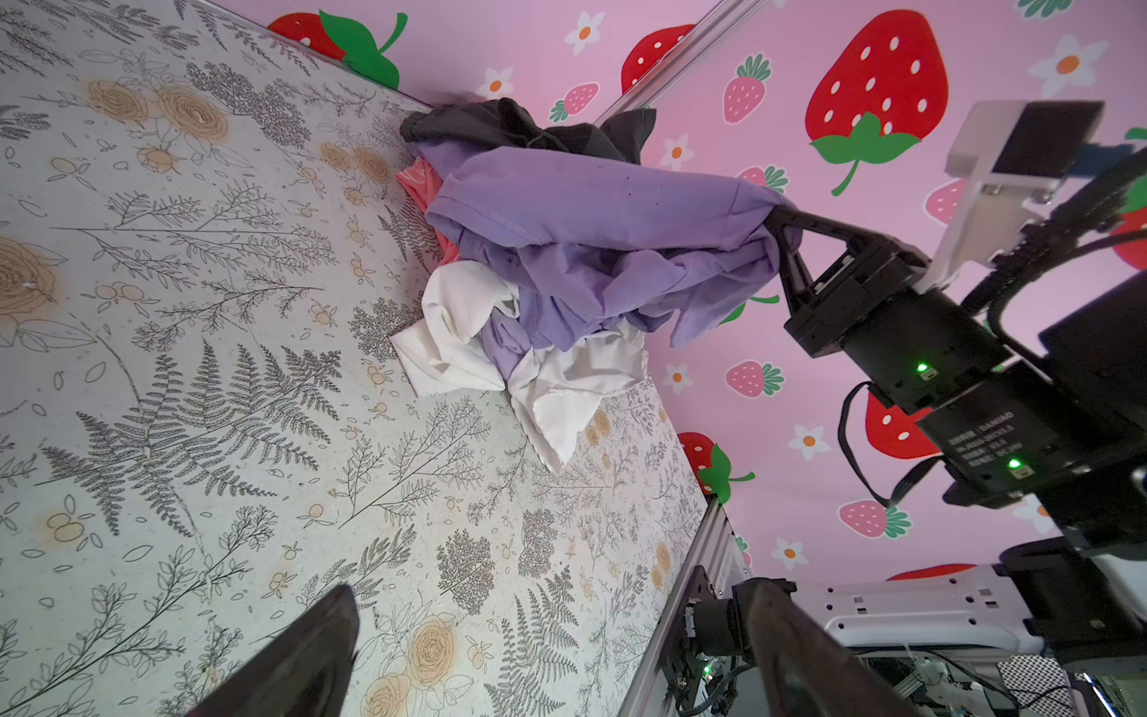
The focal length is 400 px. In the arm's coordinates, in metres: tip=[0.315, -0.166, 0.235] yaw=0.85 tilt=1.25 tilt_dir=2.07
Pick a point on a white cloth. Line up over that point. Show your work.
White cloth: pixel (559, 386)
Where the gripper would land: (258, 661)
Offset right in the image ≈ 0.195 m
Offset up in the image ≈ 0.245 m
Image right, in the arm's axes = (cos(yaw), sin(yaw)) = (cos(0.85), sin(0.85)) = (0.660, 0.751)
Image up, in the arm's axes = (-sin(yaw), cos(yaw)) = (-0.751, 0.660)
Move = offset right × image right + offset up × image up = 0.195 × (0.660, 0.751) + 0.245 × (-0.751, 0.660) = (-0.055, 0.308) m
New position = tip + move = (0.315, -0.166) + (-0.055, 0.308) = (0.260, 0.142) m
Distance to move = √((-0.055)² + 0.308²) = 0.313 m
Already lined up (within 0.02 m)? 0.313 ≥ 0.02, so no
